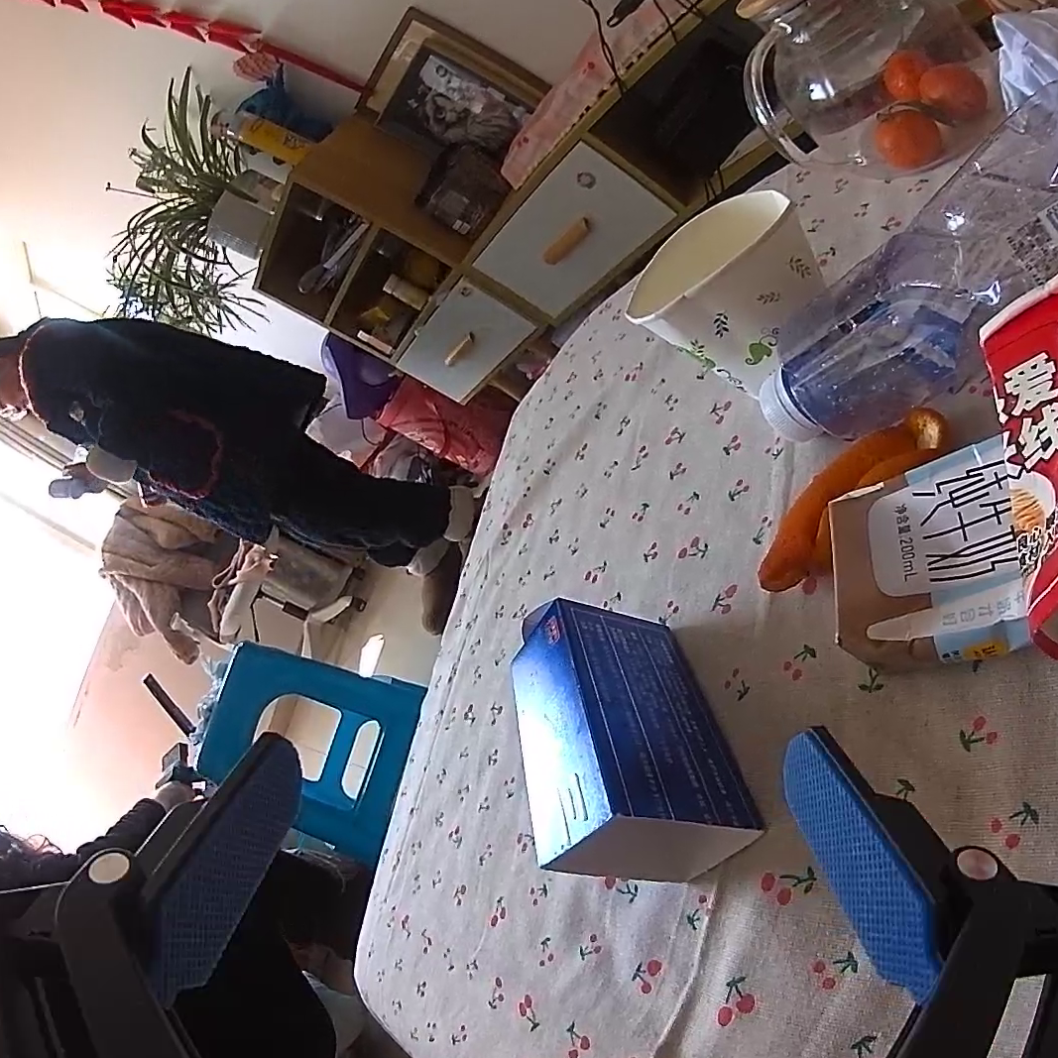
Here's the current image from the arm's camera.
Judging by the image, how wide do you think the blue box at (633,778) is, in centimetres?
7.1
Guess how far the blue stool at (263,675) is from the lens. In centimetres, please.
102.7
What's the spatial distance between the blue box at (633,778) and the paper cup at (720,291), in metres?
0.176
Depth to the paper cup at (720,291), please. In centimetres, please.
20.9
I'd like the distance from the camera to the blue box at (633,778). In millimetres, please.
174
